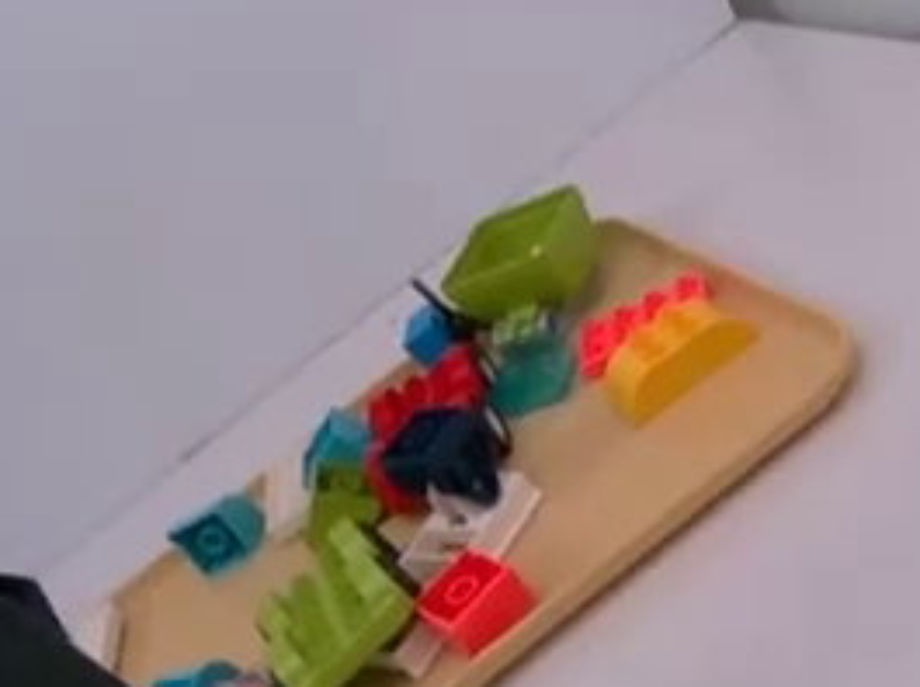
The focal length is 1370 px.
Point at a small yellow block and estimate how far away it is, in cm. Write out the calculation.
Pixel: (692, 338)
Endpoints: (611, 397), (726, 313)
Span in pixels = √((726 − 611)² + (397 − 313)²) = 142 px
Real span ≈ 5.8 cm
Depth = focal length × real span ÷ span in pixels = 1370 × 5.8 ÷ 142 = 56.0 cm
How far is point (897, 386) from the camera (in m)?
0.490
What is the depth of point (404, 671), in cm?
51.1
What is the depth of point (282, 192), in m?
0.771
